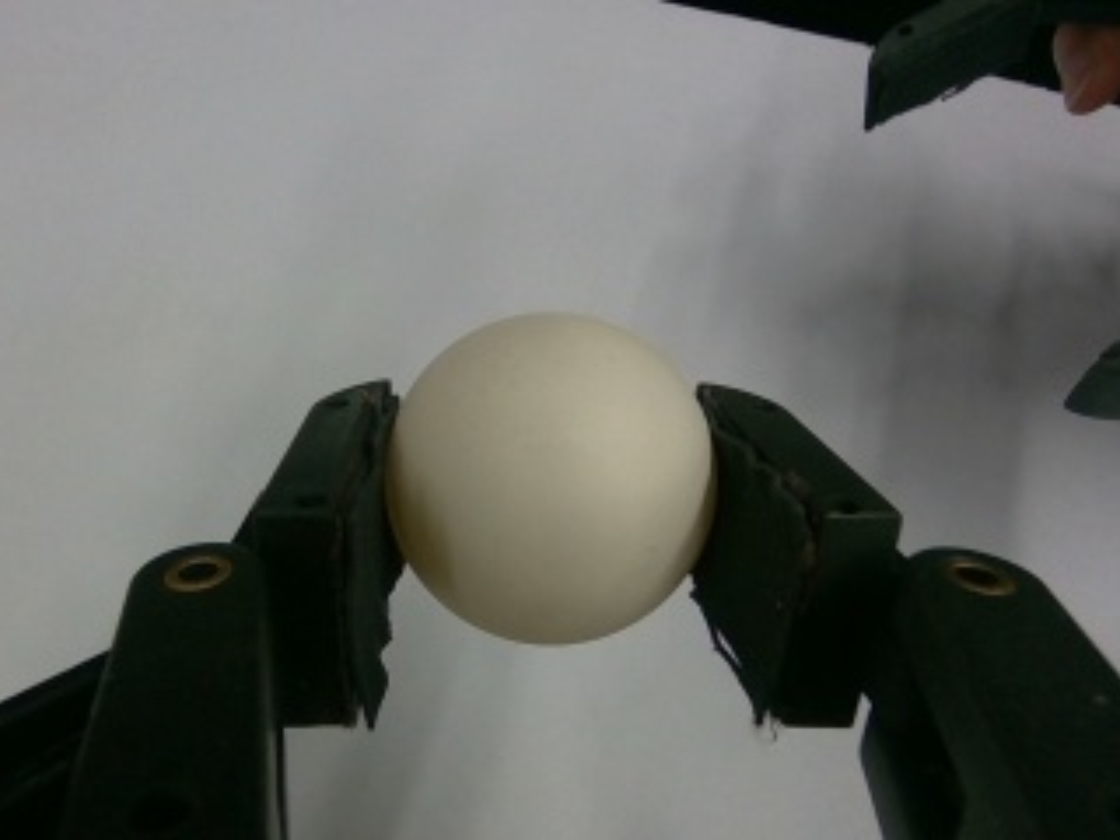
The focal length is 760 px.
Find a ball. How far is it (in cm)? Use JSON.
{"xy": [551, 453], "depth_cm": 7.2}
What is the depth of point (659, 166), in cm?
29.0
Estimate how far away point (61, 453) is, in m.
0.23
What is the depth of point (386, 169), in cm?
28.5
